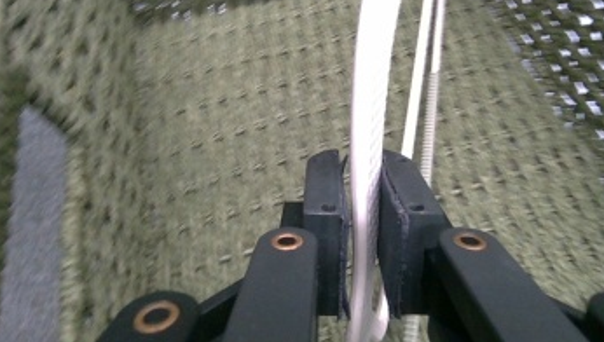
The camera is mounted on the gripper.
Prompt: the surface at x=521, y=260 further than 9 cm from cam
Return a boolean.
Response: True

Prompt: Okay, how far behind the surface at x=456, y=307 does the surface at x=459, y=37 sit?
Response: 18.7 cm

Prompt: How much distance separates the camera from the surface at x=295, y=95?
Response: 23.5 cm

Prompt: When you look at this photo, can you tell me which of the two, the surface at x=266, y=2 or the surface at x=82, y=304, is positioned farther away from the camera that took it?
Response: The surface at x=266, y=2

Prompt: Along the viewing direction, how far away is the surface at x=308, y=0?
Response: 26.6 cm

Prompt: Quick check: how far is the surface at x=295, y=95 from the surface at x=308, y=0?
Response: 8.1 cm

